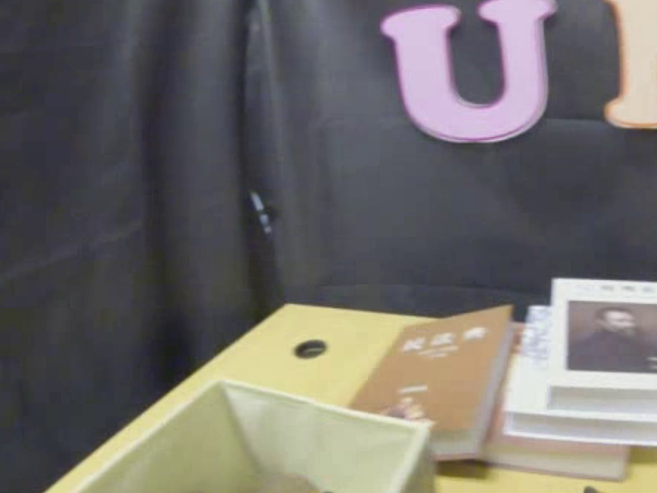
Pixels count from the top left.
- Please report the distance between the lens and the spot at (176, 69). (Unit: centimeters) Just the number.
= 87.0
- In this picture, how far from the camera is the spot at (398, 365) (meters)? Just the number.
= 0.564
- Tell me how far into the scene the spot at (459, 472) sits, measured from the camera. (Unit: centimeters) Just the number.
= 41.6
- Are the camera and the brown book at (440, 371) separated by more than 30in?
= no
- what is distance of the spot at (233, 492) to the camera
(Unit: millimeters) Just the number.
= 390
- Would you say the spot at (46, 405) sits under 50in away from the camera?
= yes
